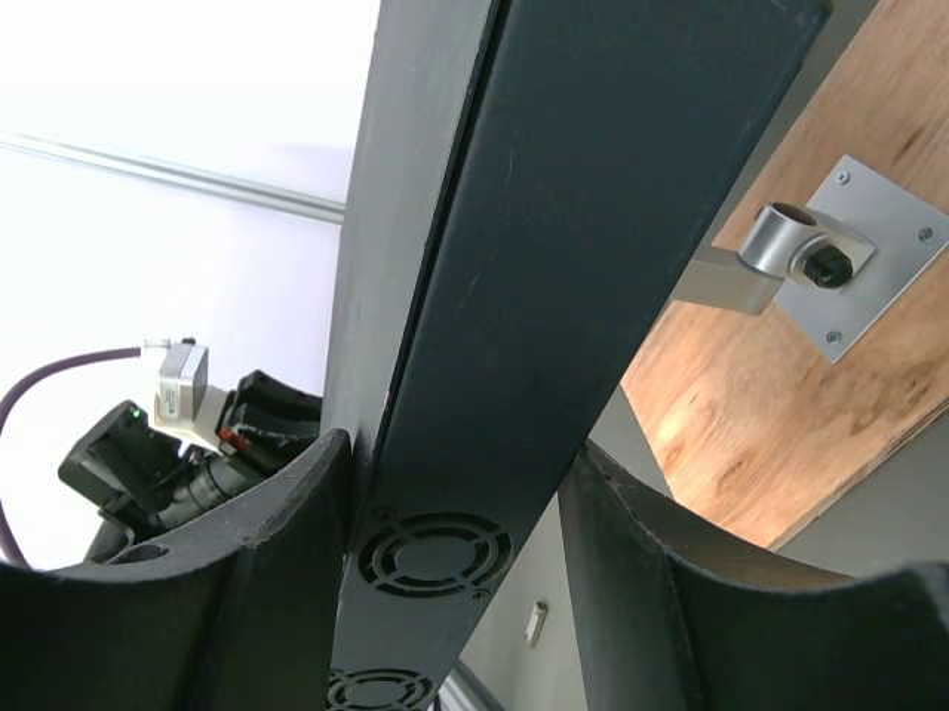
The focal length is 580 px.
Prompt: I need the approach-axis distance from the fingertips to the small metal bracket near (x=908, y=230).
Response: approx. 0.188 meters

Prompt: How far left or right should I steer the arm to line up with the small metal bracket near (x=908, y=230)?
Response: 0.253 meters to the right

